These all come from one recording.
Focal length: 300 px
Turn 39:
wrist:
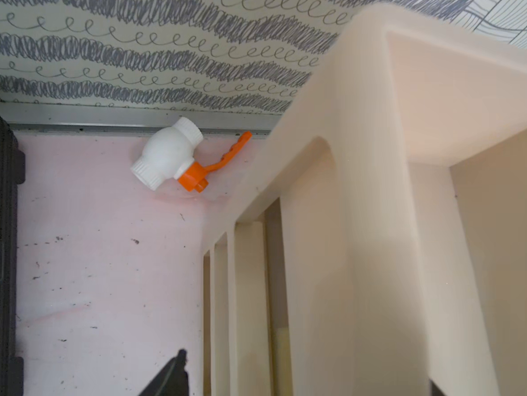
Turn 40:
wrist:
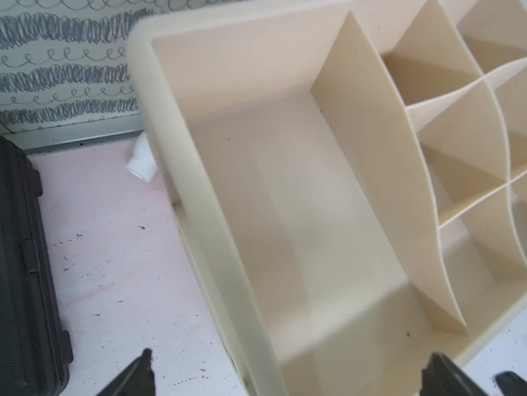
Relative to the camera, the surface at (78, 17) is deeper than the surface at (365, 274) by 4.9 inches.
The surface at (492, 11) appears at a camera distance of 6.3 inches.
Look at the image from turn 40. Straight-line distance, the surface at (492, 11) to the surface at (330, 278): 6.6 inches.
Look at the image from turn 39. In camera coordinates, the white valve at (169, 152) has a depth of 11.9 inches.
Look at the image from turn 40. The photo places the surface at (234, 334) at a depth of 3.7 inches.
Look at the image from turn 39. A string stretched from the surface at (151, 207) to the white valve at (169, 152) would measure 2.3 inches.
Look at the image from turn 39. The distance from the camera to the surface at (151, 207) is 12.6 inches.
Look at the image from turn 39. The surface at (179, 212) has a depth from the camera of 12.8 inches.
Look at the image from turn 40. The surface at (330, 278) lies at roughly 5.7 inches from the camera.
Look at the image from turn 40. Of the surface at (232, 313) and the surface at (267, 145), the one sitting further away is the surface at (267, 145).
